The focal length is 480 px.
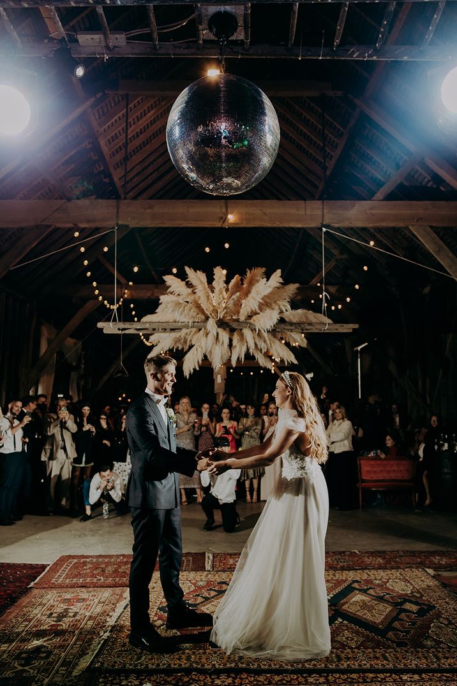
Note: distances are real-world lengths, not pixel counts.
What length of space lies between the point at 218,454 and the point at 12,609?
1907 millimetres

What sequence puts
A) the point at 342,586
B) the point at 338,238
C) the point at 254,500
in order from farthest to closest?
the point at 338,238 > the point at 254,500 > the point at 342,586

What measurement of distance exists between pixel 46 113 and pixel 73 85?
48cm

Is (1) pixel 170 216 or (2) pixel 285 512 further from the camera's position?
(1) pixel 170 216

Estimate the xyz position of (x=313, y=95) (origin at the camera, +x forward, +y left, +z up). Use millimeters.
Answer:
(6406, -1126, 3294)

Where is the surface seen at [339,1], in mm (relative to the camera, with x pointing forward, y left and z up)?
(2533, -583, 1800)

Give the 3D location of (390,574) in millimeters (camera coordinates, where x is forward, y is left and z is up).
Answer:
(4270, -1436, -2054)

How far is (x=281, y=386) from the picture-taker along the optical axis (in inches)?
125

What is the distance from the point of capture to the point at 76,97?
19.5ft

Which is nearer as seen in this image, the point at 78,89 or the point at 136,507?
the point at 136,507

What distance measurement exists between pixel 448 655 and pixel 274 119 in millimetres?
3192

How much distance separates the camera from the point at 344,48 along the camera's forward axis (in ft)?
9.66

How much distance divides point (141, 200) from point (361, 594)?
510 cm

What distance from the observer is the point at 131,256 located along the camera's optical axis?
11570 mm

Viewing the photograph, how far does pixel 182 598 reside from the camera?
3.29 m

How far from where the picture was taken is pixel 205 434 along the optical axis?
7652mm

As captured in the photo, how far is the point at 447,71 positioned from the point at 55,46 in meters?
2.37

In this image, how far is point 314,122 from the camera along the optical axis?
7.11 meters

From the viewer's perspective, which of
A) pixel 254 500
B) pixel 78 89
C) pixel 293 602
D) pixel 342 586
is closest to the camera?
pixel 293 602

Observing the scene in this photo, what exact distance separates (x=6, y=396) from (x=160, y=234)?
15.8 feet

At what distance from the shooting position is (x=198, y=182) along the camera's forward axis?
101 inches

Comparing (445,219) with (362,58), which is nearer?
(362,58)

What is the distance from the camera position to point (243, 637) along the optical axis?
2.77 m
